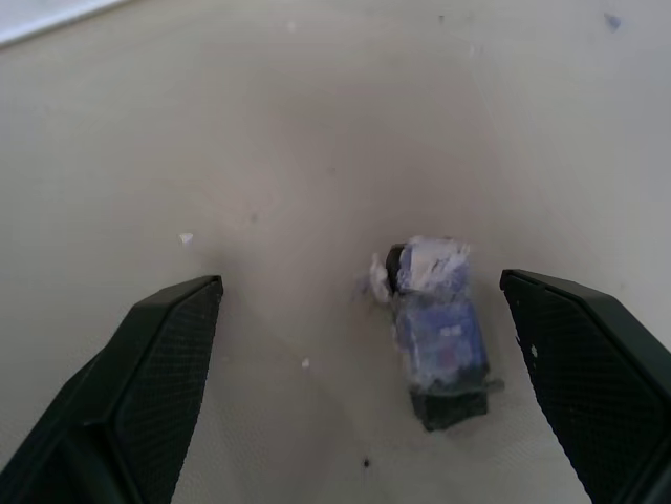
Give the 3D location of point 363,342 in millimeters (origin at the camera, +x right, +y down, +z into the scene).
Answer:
(8, 22, 99)

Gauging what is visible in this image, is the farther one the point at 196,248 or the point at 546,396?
the point at 196,248

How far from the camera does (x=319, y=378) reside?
0.096 metres

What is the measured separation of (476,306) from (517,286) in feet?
0.052

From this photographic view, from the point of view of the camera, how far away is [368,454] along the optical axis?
91mm

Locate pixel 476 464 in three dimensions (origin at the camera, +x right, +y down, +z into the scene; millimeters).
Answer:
(32, 47, 90)

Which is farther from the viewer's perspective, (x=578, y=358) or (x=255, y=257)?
(x=255, y=257)

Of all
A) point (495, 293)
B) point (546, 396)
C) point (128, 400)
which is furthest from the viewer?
point (495, 293)

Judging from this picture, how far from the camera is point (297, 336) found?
9.9cm

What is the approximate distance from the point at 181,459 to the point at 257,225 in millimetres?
57

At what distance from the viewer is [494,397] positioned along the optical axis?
0.095 metres

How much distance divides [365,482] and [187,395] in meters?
0.043

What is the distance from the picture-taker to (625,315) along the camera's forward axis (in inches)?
2.68

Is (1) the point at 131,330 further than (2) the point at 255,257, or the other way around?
(2) the point at 255,257

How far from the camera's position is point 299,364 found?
96 mm

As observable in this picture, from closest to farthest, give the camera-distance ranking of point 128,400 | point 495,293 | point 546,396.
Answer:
1. point 128,400
2. point 546,396
3. point 495,293

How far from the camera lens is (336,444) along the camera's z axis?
9.1 cm

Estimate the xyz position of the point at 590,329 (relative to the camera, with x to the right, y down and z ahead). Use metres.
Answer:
(0.044, 0.013, 0.068)

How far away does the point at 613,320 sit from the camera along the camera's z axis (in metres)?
0.067

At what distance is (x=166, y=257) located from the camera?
4.10 inches

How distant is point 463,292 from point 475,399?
0.023 metres
